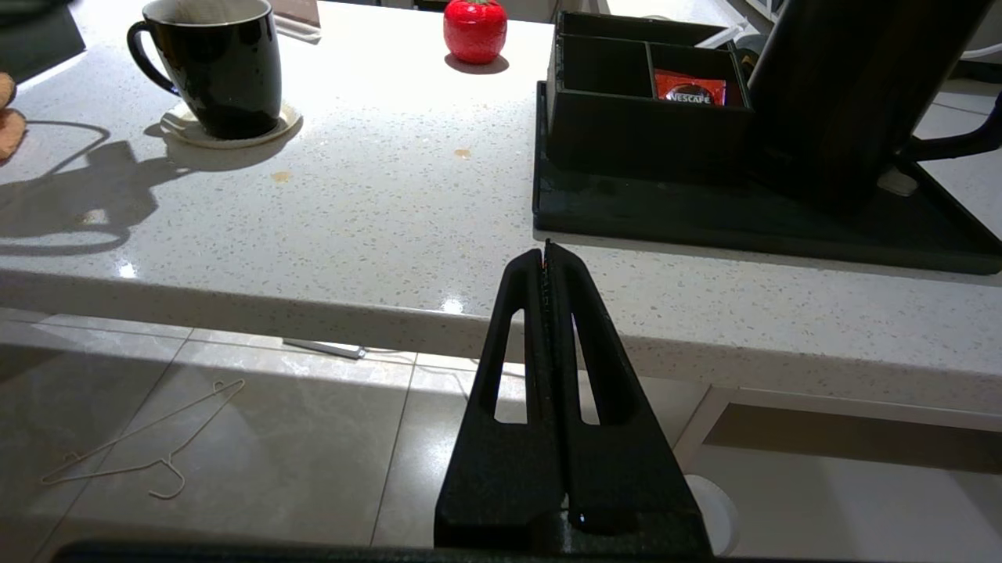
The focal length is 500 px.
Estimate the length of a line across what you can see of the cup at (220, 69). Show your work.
True size ≈ 12.0 cm
Endpoints: (140, 69), (279, 69)
Size in pixels = 279 - 140 = 139 px
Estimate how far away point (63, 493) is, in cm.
104.4
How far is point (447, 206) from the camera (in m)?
0.384
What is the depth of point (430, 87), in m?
0.531
